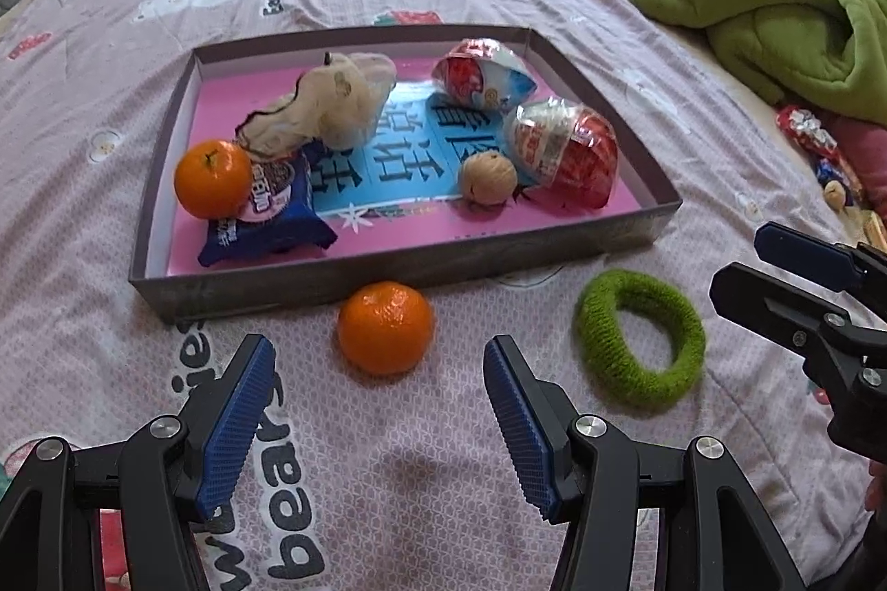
Held up as a printed transparency and seen from its printed side, which side of the blue biscuit packet at x=266, y=221 would the walnut be on, right or left?
right
Does dragging the blue biscuit packet at x=266, y=221 leftward take it away from the middle of the image?
yes
Would a coin placed midway between the walnut and the mandarin at x=215, y=178 be on the left of the mandarin at x=215, y=178 in the photo?
no
